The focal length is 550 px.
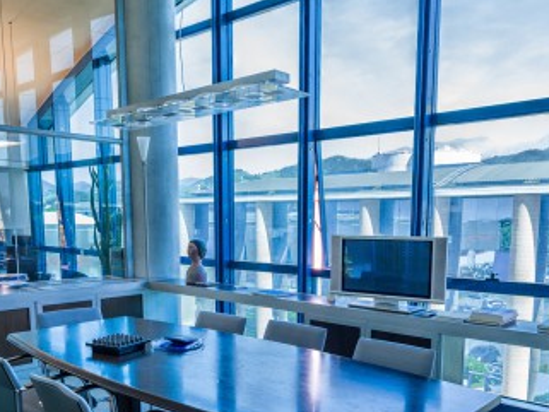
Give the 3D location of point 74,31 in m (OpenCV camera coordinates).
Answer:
(-2.11, -1.75, 6.03)

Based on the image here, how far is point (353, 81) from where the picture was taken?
16.9 feet

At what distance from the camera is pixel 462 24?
4549mm

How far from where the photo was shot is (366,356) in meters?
2.99

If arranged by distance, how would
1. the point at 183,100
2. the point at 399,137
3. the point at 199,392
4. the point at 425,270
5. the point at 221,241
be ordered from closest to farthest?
1. the point at 199,392
2. the point at 183,100
3. the point at 425,270
4. the point at 399,137
5. the point at 221,241

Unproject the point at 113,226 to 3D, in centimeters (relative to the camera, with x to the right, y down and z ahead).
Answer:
(-185, 27, 623)

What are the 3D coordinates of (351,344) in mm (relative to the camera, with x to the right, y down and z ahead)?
(628, 1165, 4432)

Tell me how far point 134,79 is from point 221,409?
188 inches

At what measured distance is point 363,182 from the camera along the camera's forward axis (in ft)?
16.5

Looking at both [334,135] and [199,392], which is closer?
[199,392]

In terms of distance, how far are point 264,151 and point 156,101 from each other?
7.46ft

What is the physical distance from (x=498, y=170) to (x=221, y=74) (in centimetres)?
307

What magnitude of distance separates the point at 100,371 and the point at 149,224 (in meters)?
3.60

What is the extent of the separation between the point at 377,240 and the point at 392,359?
4.99 ft

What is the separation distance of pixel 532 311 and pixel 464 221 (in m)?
0.86

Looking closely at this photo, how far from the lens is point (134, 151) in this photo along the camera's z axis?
6.26 m

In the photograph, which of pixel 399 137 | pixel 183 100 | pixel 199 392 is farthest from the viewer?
pixel 399 137

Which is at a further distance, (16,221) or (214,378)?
(16,221)

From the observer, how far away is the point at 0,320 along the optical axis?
4815mm

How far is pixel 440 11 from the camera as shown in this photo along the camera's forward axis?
4.66 meters

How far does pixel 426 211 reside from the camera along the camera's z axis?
4.63 metres

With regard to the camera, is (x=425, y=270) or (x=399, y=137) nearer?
(x=425, y=270)

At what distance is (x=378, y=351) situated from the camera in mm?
2944
